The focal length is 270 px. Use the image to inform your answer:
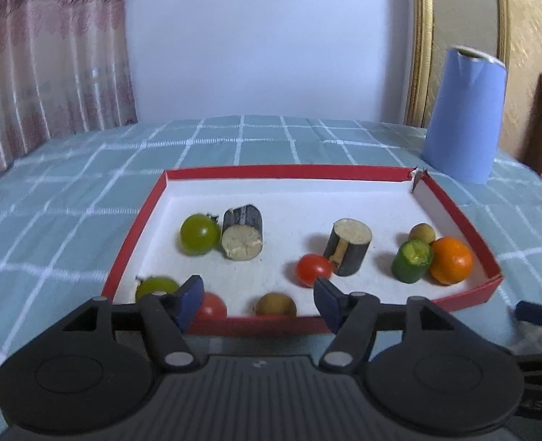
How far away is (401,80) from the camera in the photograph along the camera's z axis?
845 mm

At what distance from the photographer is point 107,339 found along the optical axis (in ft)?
0.198

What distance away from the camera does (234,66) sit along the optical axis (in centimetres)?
95.8

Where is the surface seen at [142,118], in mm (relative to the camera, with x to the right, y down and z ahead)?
(-631, -501, 1161)

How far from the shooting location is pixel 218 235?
0.724 ft

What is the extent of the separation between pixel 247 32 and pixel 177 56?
0.330 m

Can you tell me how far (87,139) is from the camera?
0.511m

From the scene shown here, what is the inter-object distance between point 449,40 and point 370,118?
0.469m

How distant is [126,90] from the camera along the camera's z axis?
3.503 feet

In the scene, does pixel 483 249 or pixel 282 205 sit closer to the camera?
pixel 483 249

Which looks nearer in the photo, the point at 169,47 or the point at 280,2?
the point at 280,2

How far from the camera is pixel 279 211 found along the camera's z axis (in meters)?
0.283

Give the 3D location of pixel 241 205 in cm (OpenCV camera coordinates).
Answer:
(-3.2, -1.7, 29.1)

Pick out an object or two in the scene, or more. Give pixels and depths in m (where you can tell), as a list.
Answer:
- red tray (452, 210): 0.250 m
- red tomato (312, 269): 0.196 m
- green tomato (198, 234): 0.212 m
- pink curtain (41, 65)

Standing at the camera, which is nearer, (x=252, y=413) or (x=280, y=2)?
(x=252, y=413)

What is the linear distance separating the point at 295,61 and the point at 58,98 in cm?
92.9

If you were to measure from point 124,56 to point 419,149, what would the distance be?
1265mm

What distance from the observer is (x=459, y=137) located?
1.171 feet
